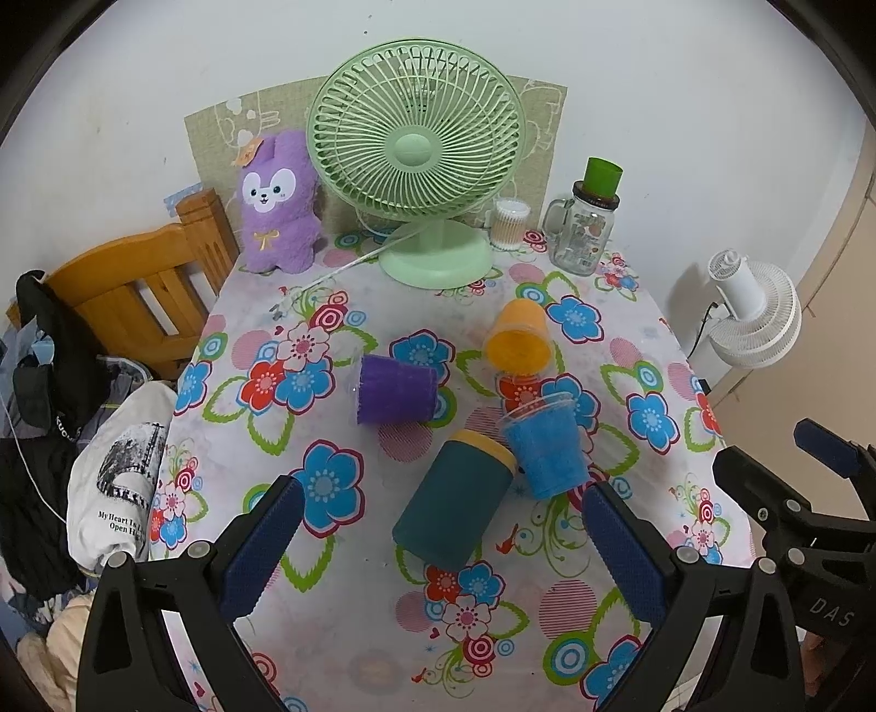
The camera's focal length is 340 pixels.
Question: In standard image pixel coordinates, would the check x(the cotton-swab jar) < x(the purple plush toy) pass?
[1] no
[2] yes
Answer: [1]

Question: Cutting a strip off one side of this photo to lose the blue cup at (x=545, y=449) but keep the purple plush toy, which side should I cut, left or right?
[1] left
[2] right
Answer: [2]

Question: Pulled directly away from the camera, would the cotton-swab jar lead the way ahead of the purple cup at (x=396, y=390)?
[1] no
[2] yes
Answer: [2]

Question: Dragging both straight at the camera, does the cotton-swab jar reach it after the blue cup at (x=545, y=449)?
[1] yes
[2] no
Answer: [1]

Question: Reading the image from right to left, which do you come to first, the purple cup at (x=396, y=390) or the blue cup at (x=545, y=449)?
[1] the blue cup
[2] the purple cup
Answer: [1]

